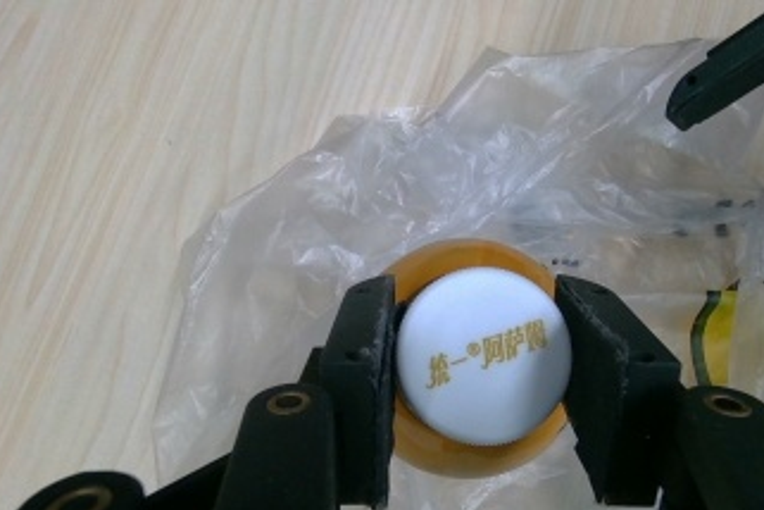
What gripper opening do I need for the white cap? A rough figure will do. 3 cm.
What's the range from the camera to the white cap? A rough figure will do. 9 cm.
